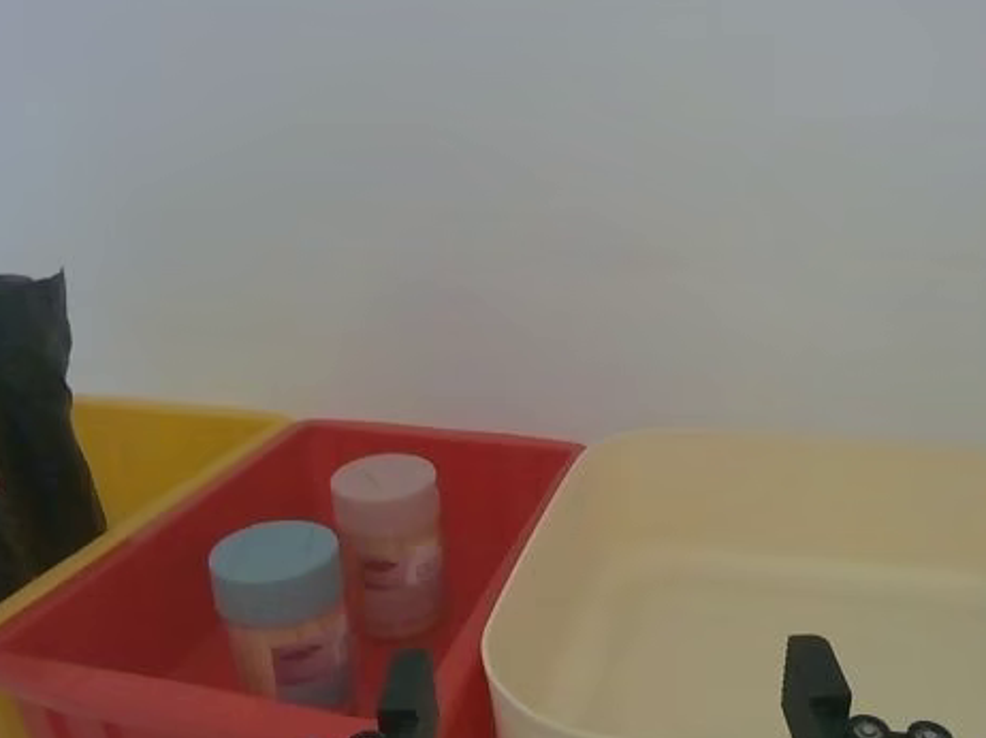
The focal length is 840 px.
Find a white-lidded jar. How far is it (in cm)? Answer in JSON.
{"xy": [387, 500], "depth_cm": 37.3}
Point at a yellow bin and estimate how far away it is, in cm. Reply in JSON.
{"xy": [150, 451], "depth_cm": 51.5}
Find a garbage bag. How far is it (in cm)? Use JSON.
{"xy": [7, 329], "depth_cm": 38.2}
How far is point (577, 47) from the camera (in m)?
0.433
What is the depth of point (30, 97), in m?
0.525
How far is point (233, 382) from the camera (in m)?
0.581
